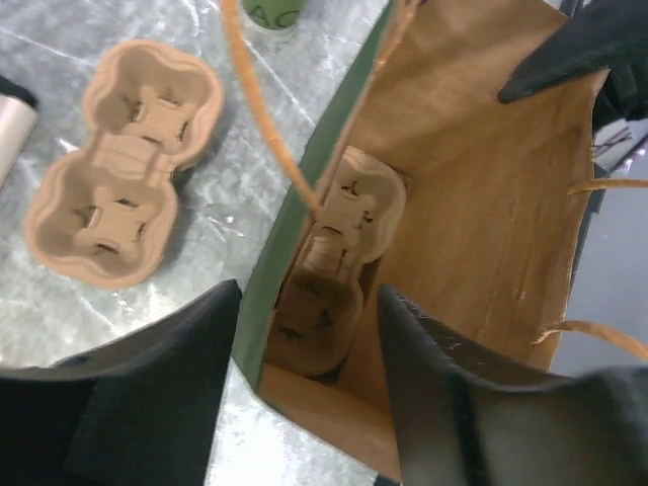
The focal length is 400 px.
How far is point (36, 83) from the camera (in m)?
0.371
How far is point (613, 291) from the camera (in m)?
0.516
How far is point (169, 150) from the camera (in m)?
0.370
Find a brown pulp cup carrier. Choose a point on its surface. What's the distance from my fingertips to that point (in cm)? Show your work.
Where the fingertips would meet: pixel (306, 292), depth: about 14.9 cm
Brown pulp cup carrier: pixel (99, 220), depth: about 35.3 cm
Ahead = object depth - fingertip depth = 35.3 - 14.9 = 20.4 cm
Right of the fingertips: about -19.4 cm
Down from the fingertips: about -4.0 cm
Total distance = sqrt(ahead^2 + right^2 + down^2) = sqrt(20.4^2 + (-19.4)^2 + (-4.0)^2) = 28.4 cm
